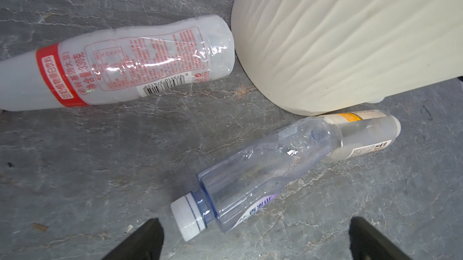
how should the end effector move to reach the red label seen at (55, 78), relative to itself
0.136 m to the left / 0.055 m up / 0.071 m forward
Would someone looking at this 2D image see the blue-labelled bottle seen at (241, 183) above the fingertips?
Yes
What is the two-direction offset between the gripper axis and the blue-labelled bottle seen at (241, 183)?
0.007 m to the left / 0.029 m down
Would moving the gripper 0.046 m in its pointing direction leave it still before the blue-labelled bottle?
Yes
